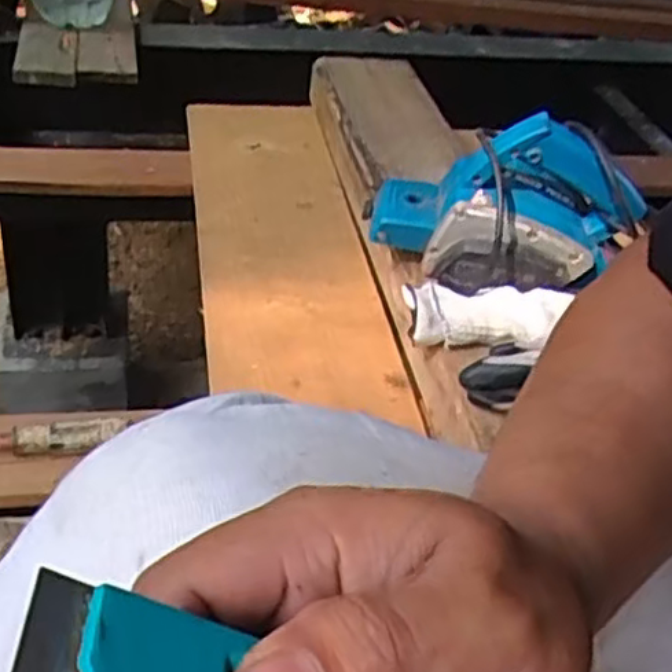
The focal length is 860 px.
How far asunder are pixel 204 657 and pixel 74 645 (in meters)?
0.025

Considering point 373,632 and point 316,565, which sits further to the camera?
point 316,565

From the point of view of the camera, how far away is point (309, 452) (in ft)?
1.005

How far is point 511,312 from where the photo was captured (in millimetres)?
817

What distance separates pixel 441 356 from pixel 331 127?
0.560 m

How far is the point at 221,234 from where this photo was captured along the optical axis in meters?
1.019

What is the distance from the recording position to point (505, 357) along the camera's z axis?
778 mm

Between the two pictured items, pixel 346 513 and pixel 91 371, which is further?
pixel 91 371

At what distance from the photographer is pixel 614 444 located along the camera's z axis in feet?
0.943

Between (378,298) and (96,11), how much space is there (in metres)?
0.860

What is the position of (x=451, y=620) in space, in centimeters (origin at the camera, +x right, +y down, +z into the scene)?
(2.3, 5.6, 17.3)

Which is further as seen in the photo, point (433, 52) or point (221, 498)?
point (433, 52)

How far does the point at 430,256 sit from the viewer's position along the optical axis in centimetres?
86.2

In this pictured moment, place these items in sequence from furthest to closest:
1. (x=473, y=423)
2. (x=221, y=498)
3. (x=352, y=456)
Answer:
(x=473, y=423)
(x=352, y=456)
(x=221, y=498)

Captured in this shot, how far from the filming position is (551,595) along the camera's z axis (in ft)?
0.656

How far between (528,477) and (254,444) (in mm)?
96

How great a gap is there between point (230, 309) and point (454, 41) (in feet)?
3.407

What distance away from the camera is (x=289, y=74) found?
1.517 metres

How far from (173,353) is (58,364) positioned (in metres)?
0.504

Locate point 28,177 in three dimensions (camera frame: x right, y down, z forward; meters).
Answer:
(-0.398, -0.204, 1.079)

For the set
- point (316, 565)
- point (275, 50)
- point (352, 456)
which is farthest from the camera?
point (275, 50)

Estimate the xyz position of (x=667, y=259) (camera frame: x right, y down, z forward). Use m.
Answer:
(0.137, -0.032, 0.367)

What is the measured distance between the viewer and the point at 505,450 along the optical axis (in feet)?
0.938
